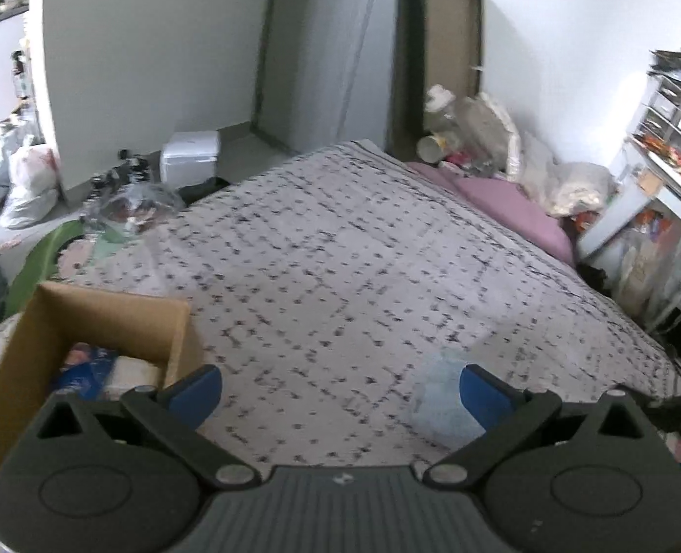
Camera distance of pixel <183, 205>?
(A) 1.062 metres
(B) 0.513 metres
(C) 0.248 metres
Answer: (A) 1.062 metres
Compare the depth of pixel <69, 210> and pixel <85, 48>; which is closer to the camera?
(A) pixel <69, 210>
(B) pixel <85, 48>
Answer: (B) pixel <85, 48>
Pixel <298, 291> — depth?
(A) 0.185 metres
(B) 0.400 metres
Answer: (B) 0.400 metres
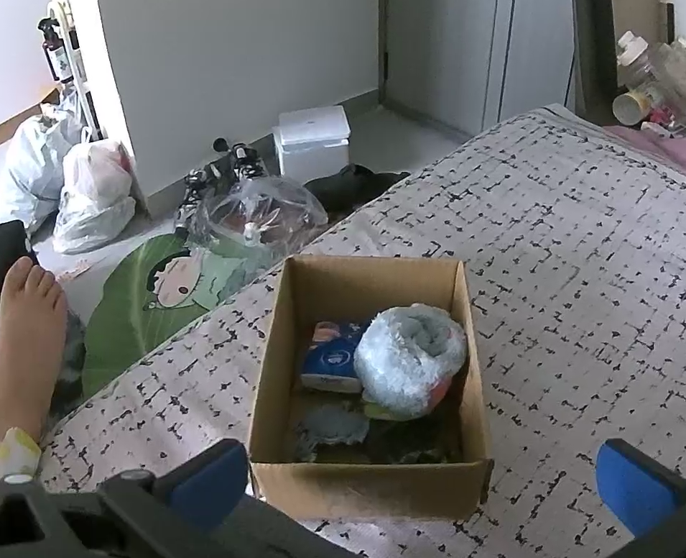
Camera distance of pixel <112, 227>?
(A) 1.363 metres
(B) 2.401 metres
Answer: (A) 1.363 metres
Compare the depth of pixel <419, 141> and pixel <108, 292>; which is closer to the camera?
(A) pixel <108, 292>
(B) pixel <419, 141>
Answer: (A) pixel <108, 292>
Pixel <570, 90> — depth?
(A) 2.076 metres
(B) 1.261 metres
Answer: (B) 1.261 metres
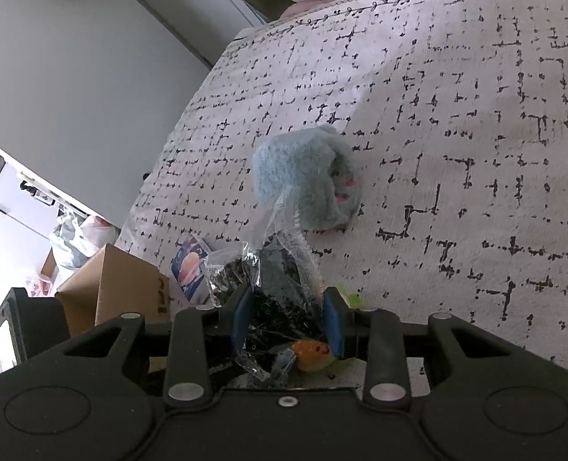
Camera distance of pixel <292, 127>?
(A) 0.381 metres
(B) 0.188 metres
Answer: (A) 0.381 metres
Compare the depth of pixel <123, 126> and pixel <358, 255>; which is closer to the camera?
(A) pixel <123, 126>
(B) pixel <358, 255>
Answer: (B) pixel <358, 255>
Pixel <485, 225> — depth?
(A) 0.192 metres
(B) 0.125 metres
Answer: (A) 0.192 metres
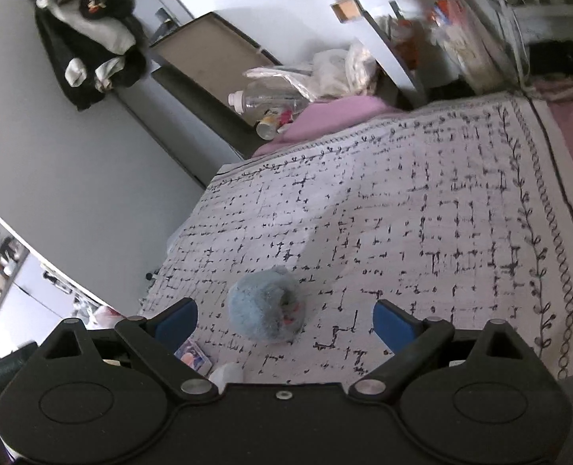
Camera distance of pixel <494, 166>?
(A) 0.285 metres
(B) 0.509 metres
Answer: (A) 0.285 metres
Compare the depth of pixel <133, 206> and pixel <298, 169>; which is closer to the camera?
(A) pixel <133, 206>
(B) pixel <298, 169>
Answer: (B) pixel <298, 169>
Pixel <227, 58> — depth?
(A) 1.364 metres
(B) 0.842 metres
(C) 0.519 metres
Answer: (B) 0.842 metres
